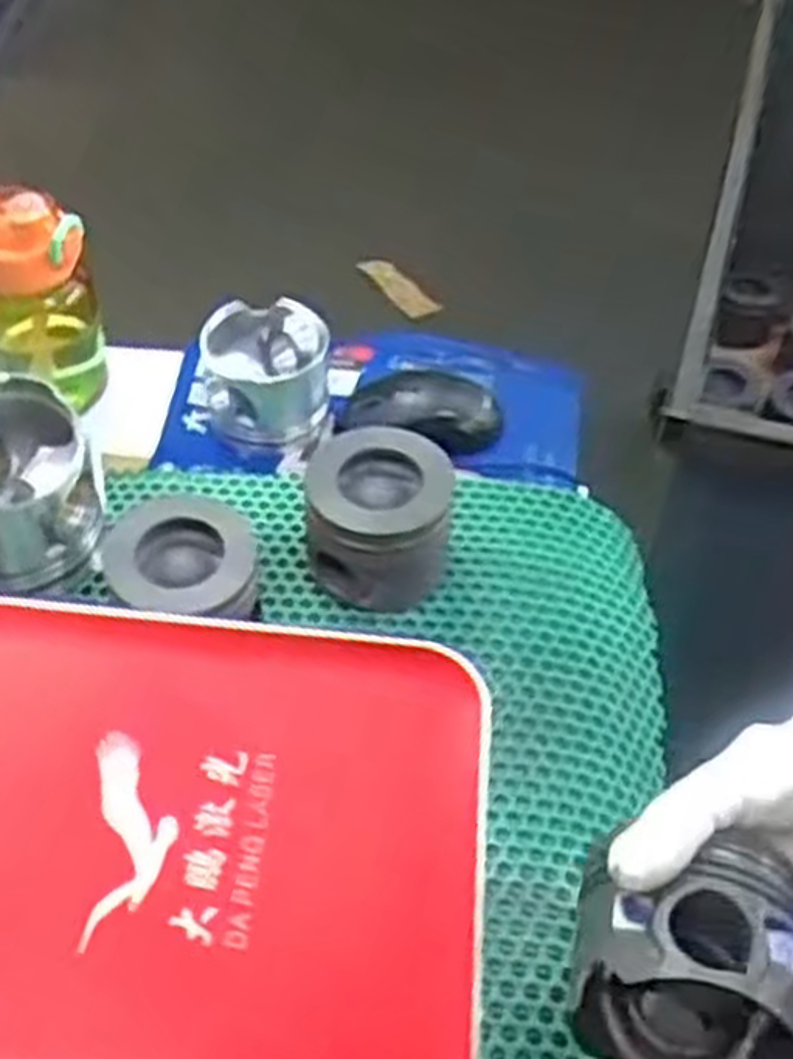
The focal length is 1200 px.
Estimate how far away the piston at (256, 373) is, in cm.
86.3
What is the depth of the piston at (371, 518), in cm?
73.7
